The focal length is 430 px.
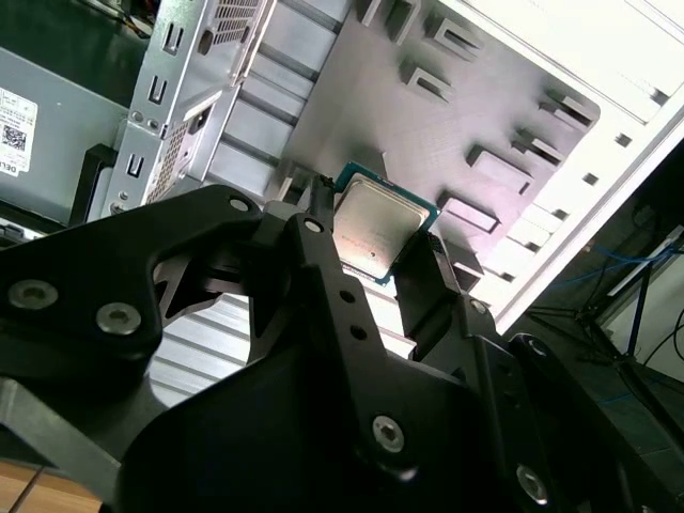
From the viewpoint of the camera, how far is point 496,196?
38.0 cm

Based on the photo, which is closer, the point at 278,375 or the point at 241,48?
the point at 278,375

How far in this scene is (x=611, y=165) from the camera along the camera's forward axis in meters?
0.374

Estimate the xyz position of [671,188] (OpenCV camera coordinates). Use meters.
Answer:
(0.967, -0.193, 1.219)

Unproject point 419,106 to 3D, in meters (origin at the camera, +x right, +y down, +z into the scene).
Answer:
(0.064, -0.120, 0.342)

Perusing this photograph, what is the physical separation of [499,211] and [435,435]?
0.345 m

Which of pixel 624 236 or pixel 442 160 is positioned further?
pixel 624 236

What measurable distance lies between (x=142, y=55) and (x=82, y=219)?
166 millimetres

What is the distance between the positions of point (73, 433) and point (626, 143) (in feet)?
1.429

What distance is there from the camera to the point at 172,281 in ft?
0.305

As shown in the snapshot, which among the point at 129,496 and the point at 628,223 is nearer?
the point at 129,496

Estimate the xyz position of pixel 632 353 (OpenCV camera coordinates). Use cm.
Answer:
(79.5, 26.8, 114.0)

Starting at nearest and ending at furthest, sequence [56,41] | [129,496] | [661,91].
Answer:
[129,496]
[56,41]
[661,91]

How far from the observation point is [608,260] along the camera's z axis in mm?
1396

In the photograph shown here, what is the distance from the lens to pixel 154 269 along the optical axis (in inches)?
3.18

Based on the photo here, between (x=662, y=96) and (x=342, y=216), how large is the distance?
0.346 metres

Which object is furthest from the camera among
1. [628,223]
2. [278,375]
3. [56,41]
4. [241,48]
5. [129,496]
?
[628,223]

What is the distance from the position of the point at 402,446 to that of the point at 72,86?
8.36 inches

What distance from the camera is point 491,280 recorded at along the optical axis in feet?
1.435

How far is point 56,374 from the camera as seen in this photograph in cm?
6.3

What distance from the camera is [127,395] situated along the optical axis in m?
0.068

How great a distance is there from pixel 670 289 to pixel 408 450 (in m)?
1.566

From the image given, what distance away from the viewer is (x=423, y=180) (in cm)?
37.4
